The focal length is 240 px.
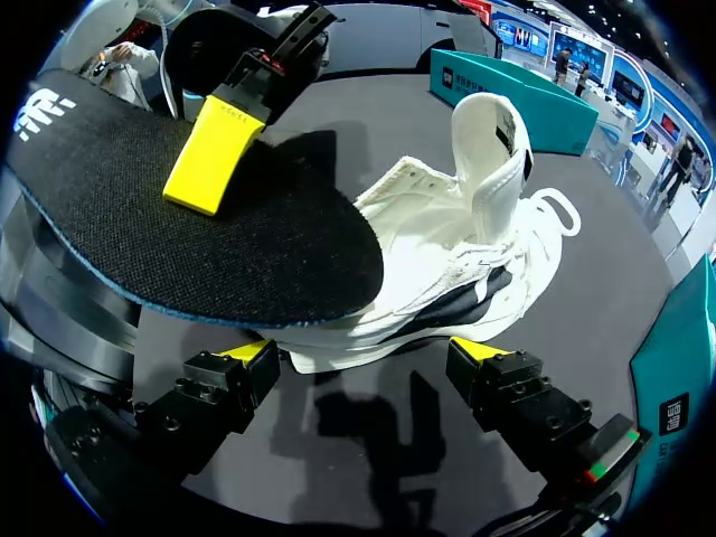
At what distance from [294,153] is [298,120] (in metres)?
0.170

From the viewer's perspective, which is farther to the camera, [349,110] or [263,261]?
[349,110]

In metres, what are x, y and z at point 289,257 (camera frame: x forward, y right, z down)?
(0.081, -0.026, 0.000)

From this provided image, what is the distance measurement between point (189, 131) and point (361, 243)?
93 mm

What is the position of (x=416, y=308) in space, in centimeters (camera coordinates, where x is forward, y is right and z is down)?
(11.0, 2.6, 2.4)

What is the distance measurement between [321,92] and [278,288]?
29.42 inches

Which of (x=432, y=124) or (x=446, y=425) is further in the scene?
(x=432, y=124)

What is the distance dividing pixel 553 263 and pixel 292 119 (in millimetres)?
565

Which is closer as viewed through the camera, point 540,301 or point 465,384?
point 465,384

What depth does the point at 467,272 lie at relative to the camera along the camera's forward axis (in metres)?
0.107

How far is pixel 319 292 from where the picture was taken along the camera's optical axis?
0.083 m

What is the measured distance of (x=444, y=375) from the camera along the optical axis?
0.168 metres

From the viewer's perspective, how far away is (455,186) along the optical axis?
0.466 feet

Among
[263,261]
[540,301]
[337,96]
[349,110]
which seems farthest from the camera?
[337,96]

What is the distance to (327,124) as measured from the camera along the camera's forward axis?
43.2 centimetres

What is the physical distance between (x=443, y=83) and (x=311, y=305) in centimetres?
64.3

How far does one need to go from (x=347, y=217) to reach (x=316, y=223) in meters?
0.020

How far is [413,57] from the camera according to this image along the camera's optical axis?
1.802 m

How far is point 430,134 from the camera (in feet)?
1.250

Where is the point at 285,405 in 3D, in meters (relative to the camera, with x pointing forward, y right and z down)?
(0.161, -0.064, 0.122)

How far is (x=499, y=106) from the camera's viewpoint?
0.076 meters

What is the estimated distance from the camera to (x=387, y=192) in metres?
0.142

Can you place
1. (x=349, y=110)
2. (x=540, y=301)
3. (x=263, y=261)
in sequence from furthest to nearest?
1. (x=349, y=110)
2. (x=540, y=301)
3. (x=263, y=261)
